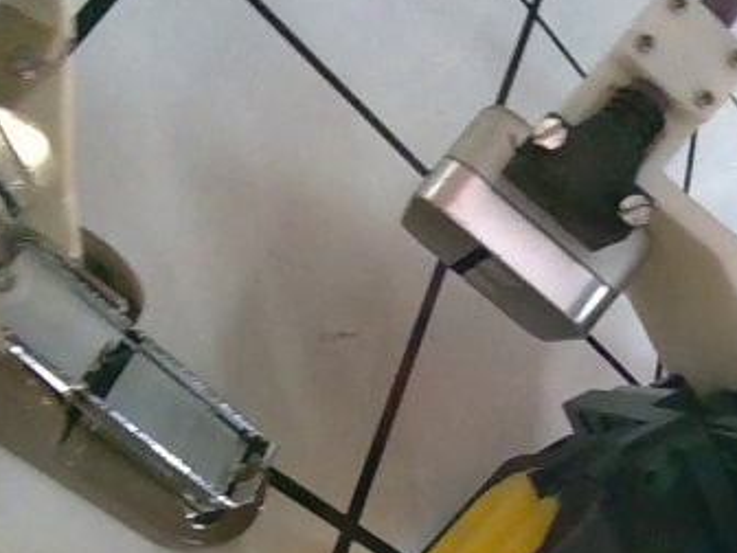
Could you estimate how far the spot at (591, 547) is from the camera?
5.1 in
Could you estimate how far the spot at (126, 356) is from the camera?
5.7 in
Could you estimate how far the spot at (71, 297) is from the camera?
5.5 in
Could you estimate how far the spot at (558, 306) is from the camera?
6.1 in
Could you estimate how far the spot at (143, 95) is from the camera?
7.4 in
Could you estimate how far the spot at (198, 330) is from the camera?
7.0 in
